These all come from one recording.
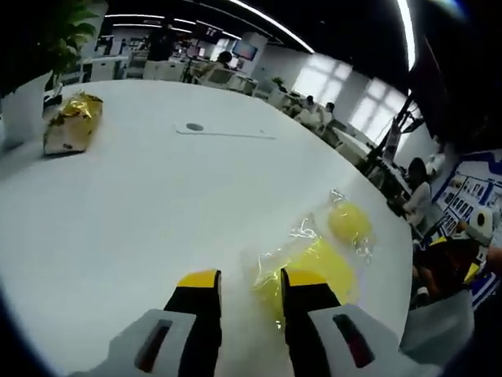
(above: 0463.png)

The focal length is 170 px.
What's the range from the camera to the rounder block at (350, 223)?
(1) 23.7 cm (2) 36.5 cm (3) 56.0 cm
(1) 23.7 cm
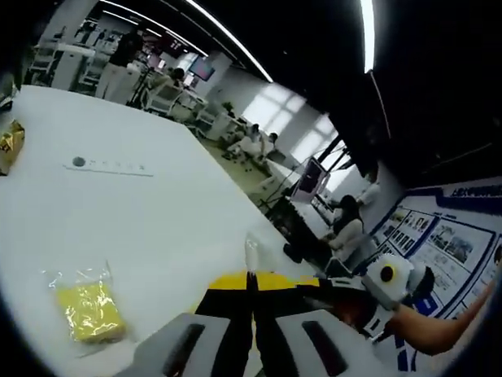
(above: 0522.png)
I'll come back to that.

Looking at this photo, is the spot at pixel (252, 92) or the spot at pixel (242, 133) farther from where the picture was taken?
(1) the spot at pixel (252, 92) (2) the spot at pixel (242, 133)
(1) the spot at pixel (252, 92)
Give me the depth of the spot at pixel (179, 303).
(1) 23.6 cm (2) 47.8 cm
(1) 23.6 cm
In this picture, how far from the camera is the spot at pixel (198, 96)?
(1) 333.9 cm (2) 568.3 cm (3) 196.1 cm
(1) 333.9 cm
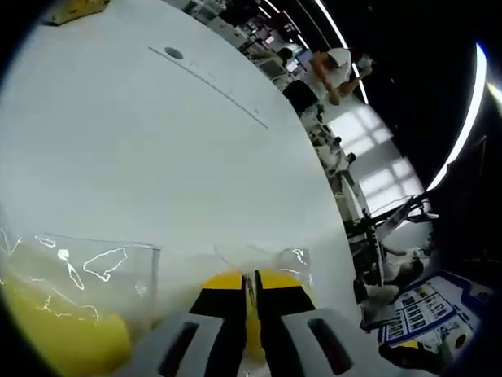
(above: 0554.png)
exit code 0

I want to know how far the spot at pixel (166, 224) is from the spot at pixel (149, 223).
1.3 cm
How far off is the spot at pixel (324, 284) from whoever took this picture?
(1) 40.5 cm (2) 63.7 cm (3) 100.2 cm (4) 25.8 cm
(4) 25.8 cm
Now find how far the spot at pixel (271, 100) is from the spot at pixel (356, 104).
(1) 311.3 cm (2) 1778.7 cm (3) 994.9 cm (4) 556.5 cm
(4) 556.5 cm
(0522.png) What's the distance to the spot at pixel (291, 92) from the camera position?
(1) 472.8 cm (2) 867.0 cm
(1) 472.8 cm
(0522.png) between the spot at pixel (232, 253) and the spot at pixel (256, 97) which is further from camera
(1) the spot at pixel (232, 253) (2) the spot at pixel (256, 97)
(2) the spot at pixel (256, 97)
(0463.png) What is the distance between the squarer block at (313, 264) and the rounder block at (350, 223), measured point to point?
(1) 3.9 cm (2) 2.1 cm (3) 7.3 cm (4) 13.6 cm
(4) 13.6 cm
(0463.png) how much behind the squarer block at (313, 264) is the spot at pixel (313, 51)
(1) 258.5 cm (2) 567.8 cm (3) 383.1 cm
(3) 383.1 cm
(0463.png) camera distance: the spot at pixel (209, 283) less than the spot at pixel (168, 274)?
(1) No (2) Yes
(2) Yes
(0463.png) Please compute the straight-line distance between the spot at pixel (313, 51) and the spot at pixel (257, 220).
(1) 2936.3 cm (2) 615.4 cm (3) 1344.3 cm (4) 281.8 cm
(2) 615.4 cm
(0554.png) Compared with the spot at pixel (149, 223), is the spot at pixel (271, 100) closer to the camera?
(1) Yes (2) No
(2) No
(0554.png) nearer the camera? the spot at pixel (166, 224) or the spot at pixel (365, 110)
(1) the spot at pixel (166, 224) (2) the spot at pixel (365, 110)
(1) the spot at pixel (166, 224)
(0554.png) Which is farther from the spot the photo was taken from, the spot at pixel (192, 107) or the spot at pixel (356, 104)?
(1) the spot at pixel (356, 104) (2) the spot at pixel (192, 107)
(1) the spot at pixel (356, 104)
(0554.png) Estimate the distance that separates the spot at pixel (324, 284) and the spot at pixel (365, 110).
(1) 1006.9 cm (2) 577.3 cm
(2) 577.3 cm
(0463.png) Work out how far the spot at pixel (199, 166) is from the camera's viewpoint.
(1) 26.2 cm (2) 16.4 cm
(1) 26.2 cm
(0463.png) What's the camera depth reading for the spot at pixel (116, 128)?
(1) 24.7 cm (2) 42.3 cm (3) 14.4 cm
(1) 24.7 cm
